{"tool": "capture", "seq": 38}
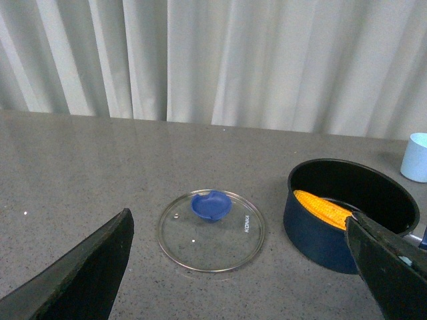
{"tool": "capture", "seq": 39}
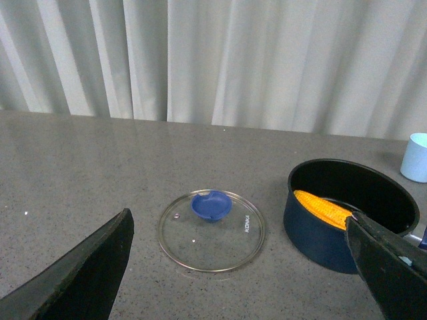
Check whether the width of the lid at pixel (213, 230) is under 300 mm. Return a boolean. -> True
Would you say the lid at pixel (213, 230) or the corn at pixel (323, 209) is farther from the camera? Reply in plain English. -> It's the lid.
